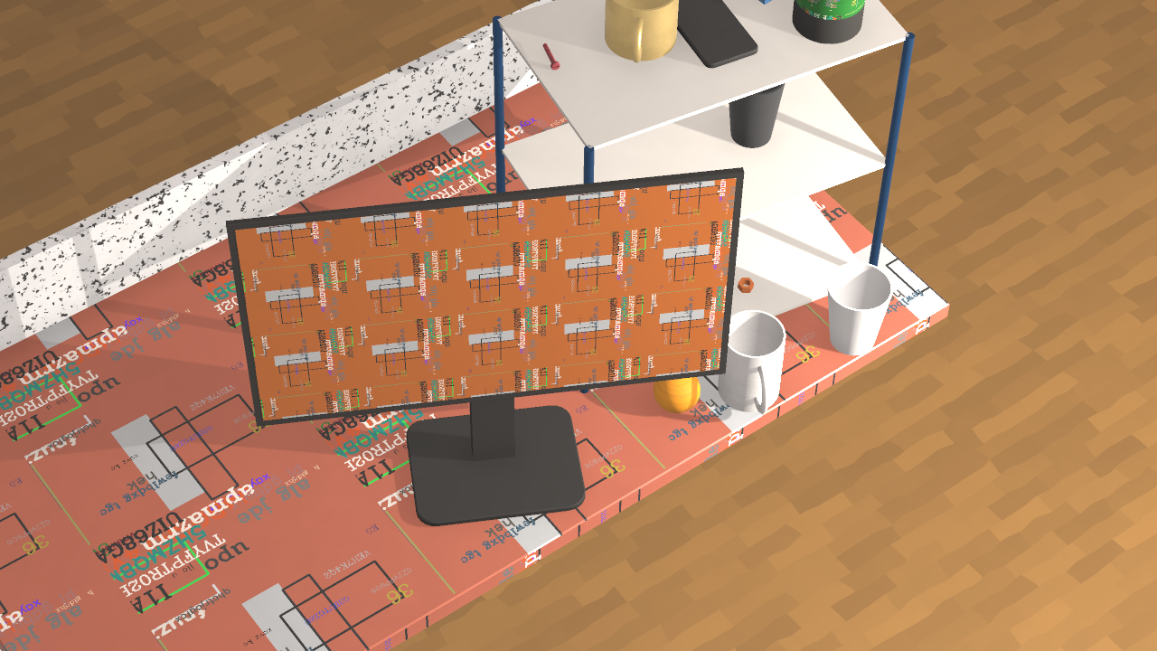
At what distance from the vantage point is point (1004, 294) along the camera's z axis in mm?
4445

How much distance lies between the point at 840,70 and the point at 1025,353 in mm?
815

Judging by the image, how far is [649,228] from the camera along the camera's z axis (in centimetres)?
272.8

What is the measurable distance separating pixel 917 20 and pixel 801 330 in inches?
75.26

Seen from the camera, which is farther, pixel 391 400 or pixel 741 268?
pixel 741 268

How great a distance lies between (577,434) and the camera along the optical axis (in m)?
3.08

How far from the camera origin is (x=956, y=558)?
4.05 meters

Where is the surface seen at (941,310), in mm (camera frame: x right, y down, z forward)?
(504, -21, 3232)

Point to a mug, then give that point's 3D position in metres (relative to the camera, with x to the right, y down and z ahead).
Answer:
(641, 28), at (0.076, -0.359, 2.812)

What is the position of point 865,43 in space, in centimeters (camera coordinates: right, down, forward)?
(35.8, -35.1, 290.2)

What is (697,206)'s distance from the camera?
271.2 centimetres

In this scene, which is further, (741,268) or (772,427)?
(772,427)

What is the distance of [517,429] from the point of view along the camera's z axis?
3068 mm

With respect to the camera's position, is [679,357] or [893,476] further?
[893,476]

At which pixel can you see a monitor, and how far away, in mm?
(488, 321), 2811 mm

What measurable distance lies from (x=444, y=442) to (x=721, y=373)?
38.2cm

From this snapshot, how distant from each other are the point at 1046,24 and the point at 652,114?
2341 mm

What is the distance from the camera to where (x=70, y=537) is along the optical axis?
9.712ft

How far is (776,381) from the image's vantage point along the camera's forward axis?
307.8 cm
